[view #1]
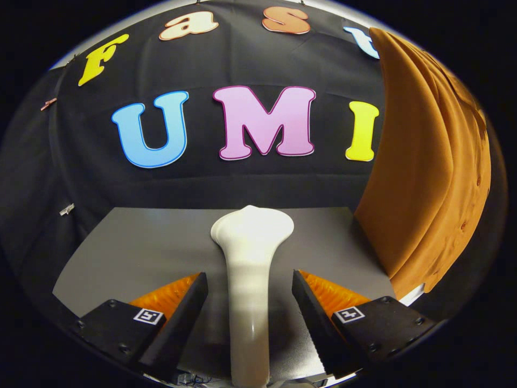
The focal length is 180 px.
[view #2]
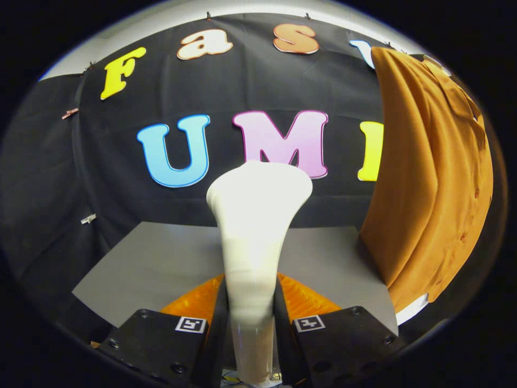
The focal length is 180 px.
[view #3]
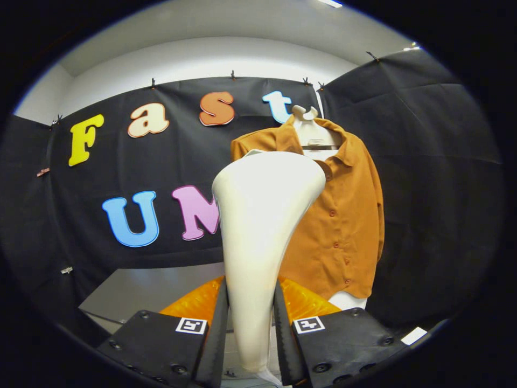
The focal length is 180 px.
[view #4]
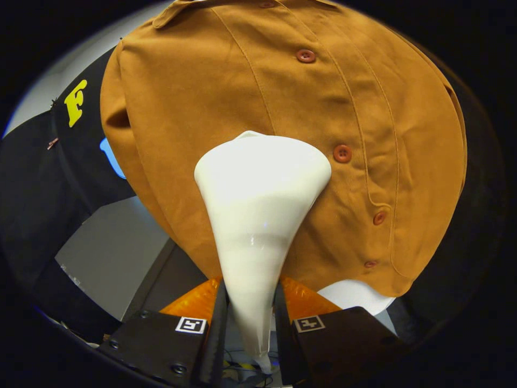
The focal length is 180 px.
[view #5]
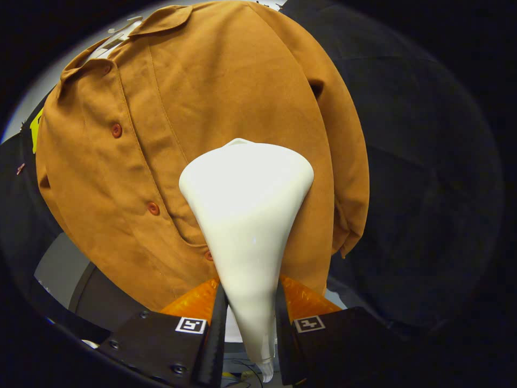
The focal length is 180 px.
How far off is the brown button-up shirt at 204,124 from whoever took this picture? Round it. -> 14 cm.
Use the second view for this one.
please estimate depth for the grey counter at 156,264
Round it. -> 27 cm.
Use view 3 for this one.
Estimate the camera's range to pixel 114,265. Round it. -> 68 cm.
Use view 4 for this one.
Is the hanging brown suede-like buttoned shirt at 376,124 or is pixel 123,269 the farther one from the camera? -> Pixel 123,269.
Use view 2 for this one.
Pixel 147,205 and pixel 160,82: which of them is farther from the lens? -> Pixel 147,205.
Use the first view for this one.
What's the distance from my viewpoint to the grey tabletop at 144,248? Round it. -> 23 cm.
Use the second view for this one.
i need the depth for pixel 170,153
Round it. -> 64 cm.
